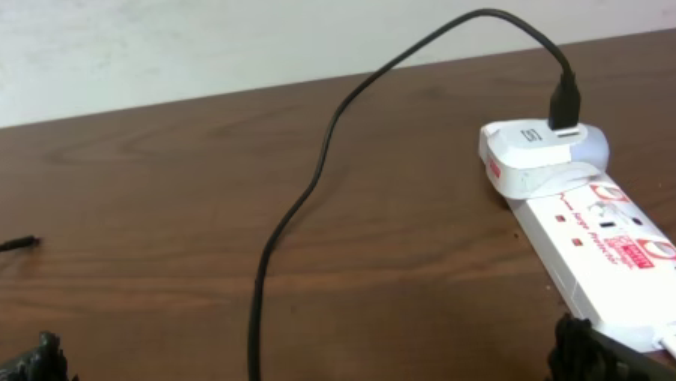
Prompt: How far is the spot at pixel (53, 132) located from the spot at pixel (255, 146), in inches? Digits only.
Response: 11

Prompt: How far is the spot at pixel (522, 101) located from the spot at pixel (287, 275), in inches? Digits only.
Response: 12

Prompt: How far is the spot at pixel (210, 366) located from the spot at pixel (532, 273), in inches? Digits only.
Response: 8

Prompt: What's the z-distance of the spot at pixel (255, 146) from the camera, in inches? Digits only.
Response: 19

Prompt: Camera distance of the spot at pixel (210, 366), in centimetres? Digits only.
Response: 27

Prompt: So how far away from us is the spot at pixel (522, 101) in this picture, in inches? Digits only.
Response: 19

